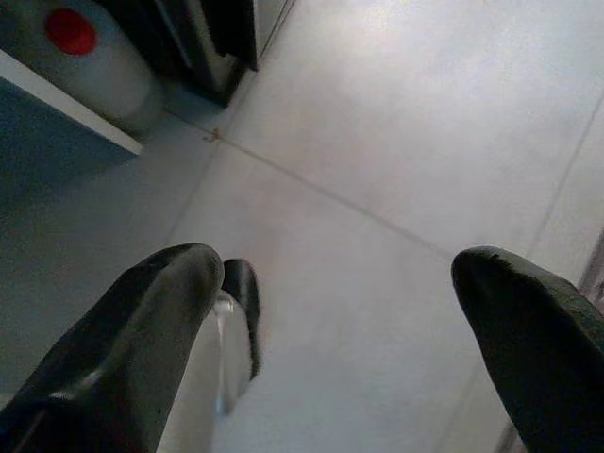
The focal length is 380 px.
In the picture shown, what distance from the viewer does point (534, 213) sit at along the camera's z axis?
0.677 meters

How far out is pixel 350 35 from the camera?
66.2 cm

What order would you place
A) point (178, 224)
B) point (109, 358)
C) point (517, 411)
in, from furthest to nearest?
point (178, 224) → point (517, 411) → point (109, 358)

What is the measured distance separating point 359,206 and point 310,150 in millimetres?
127

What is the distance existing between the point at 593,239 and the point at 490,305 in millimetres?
762

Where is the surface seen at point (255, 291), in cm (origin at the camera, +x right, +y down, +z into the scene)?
(-7.8, 11.2, 63.1)

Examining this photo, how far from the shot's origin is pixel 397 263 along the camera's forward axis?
0.658 metres

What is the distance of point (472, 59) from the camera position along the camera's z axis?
675mm

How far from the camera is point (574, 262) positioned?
0.678 metres

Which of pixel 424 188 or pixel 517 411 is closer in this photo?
pixel 517 411

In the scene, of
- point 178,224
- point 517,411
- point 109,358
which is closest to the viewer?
point 109,358

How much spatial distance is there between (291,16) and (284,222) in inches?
13.99

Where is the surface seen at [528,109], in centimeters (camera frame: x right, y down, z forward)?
(40.4, -20.5, 68.1)

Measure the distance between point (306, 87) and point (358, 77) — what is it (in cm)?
9.2

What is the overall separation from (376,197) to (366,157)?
0.236ft

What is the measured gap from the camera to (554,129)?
26.94 inches

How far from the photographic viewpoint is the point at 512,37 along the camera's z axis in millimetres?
681

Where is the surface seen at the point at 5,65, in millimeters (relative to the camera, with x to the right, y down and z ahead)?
(-253, -134, 324)

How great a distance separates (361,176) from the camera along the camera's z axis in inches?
25.93

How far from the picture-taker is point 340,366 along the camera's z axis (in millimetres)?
643

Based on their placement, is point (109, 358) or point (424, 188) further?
point (424, 188)

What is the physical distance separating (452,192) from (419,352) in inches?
11.11
